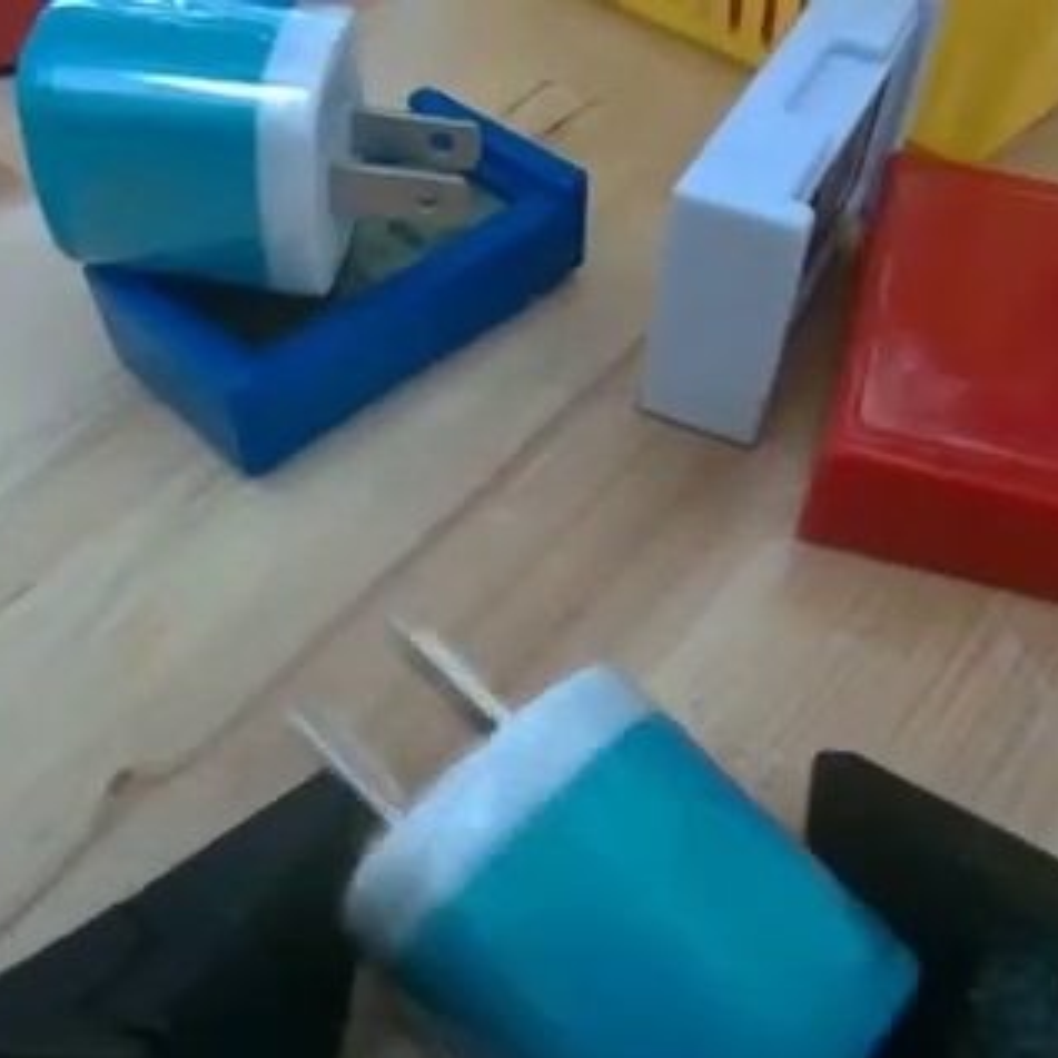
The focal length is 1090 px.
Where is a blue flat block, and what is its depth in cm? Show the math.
Pixel: (392, 298)
Opposite edges: (146, 386), (570, 161)
Size in the image = sqrt((570 - 146)^2 + (386 - 161)^2) = 480 px
Real size ≈ 6.6 cm
Depth = focal length * real size / size in the image = 1090 * 6.6 / 480 = 15.0 cm
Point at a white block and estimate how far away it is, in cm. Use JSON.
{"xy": [779, 205], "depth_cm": 11.7}
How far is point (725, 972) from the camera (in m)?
0.073
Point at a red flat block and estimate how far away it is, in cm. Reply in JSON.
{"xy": [982, 355], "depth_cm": 12.9}
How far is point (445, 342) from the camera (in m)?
0.150
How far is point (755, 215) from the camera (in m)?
0.117
